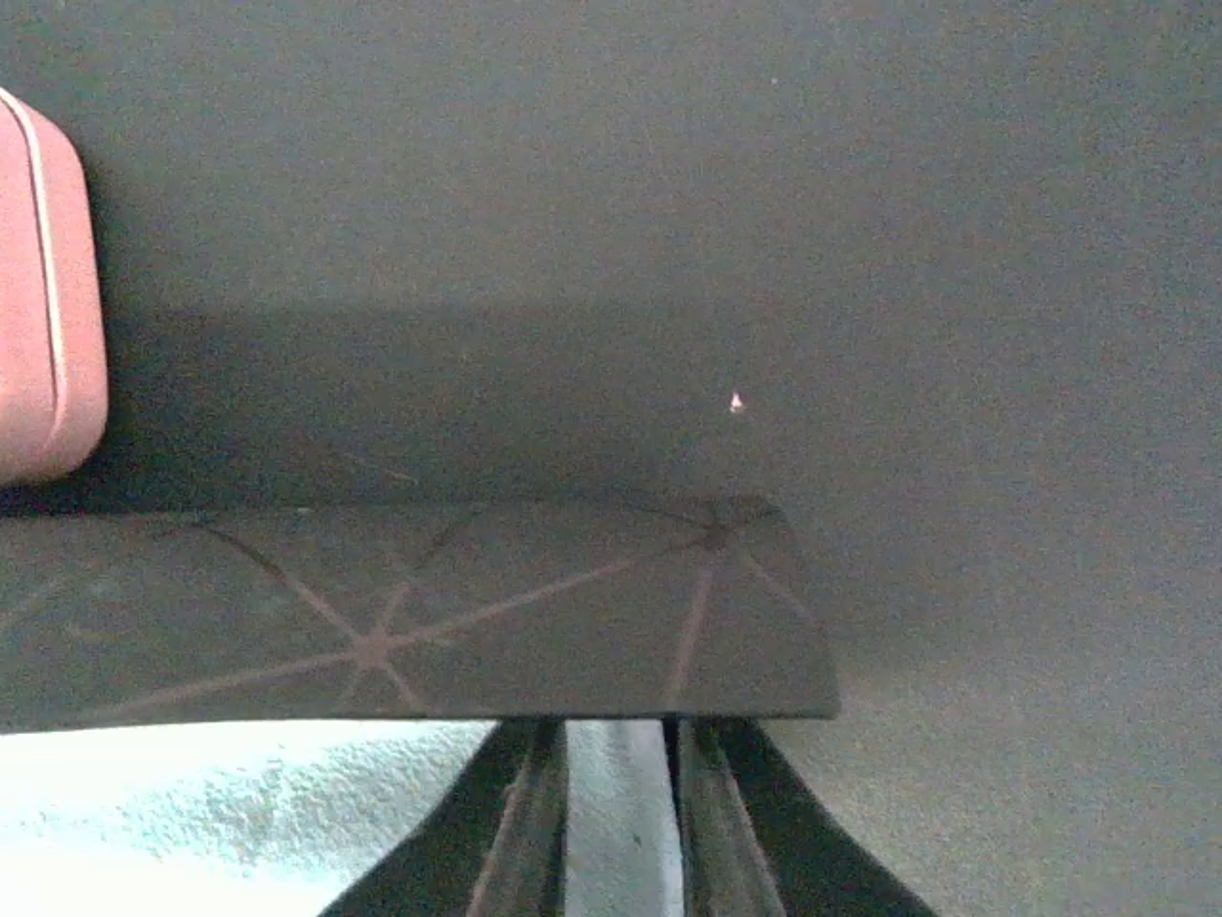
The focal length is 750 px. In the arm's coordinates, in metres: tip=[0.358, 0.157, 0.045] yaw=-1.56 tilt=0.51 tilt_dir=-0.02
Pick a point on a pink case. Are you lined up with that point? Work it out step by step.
Pink case: pixel (52, 352)
Where the gripper would land: (620, 662)
Gap right in the image: about -0.091 m
Gap up in the image: about 0.053 m
Image right, in the arm's axes = (cos(yaw), sin(yaw)) = (cos(-1.56), sin(-1.56)) = (0.011, -1.000)
Image up, in the arm's axes = (-sin(yaw), cos(yaw)) = (1.000, 0.011)
Move = gap right * image right + gap up * image up = -0.091 * (0.011, -1.000) + 0.053 * (1.000, 0.011) = (0.052, 0.092) m
New position = tip + move = (0.358, 0.157) + (0.052, 0.092) = (0.410, 0.249) m
Length of the move = sqrt(0.052^2 + 0.092^2) = 0.106 m
Lined up (within 0.02 m)? 0.106 >= 0.02, so no
